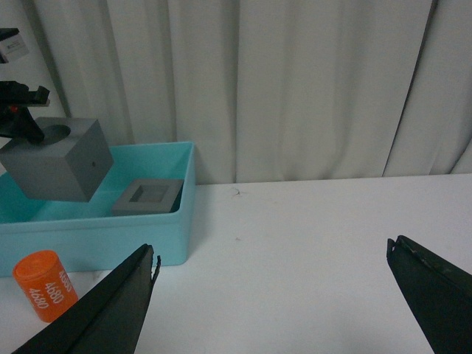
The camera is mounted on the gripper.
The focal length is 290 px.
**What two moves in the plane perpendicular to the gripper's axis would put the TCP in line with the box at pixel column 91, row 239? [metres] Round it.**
Aligning the claw with the box at pixel column 91, row 239 in the gripper's frame takes 0.20 m left and 0.19 m down.

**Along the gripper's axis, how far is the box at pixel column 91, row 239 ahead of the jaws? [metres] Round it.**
0.22 m or so.

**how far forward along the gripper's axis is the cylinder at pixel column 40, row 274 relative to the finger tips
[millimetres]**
Roughly 151 mm ahead of the tips.

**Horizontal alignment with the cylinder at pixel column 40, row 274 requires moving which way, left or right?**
The answer is left.

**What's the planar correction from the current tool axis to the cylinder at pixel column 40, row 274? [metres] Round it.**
The gripper should go 0.23 m left and 0.18 m down.

